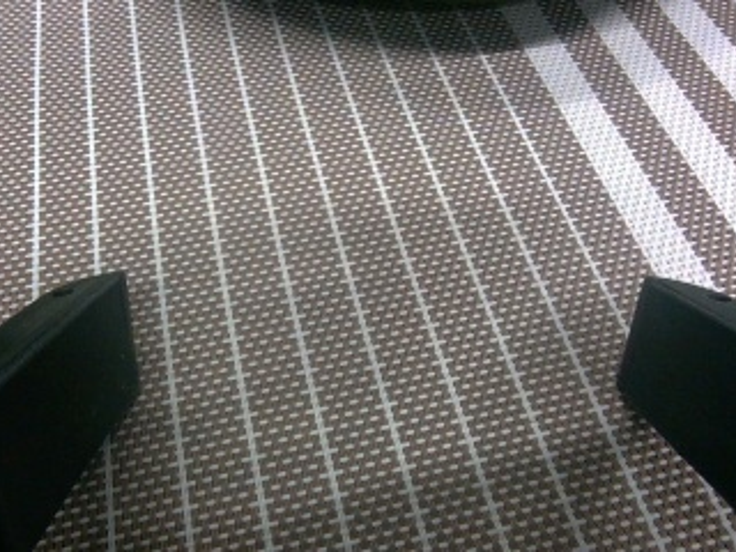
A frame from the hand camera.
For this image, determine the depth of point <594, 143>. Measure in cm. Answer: The depth is 12.6 cm.
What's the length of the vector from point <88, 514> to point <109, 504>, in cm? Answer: Roughly 0.4 cm.
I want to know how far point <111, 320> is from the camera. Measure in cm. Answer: The camera is 7.7 cm from point <111, 320>.
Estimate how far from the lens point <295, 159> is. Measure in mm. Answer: Roughly 118 mm from the viewpoint.
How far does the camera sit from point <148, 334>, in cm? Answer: Roughly 9.7 cm.
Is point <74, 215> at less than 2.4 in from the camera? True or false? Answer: False
